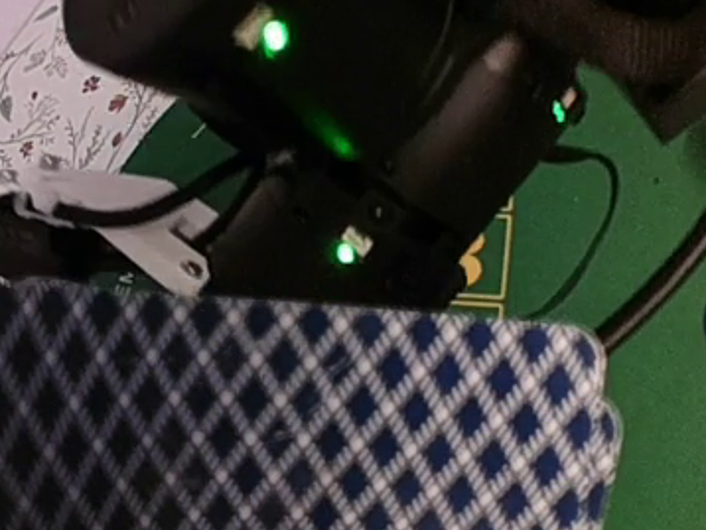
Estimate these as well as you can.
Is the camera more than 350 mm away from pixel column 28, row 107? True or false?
True
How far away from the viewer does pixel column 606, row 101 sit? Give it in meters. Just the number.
0.329
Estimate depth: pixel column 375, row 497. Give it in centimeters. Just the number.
4.9
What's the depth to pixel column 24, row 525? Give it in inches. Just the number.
1.7
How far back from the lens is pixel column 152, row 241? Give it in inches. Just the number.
7.2
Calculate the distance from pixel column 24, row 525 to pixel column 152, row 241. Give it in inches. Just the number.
5.8
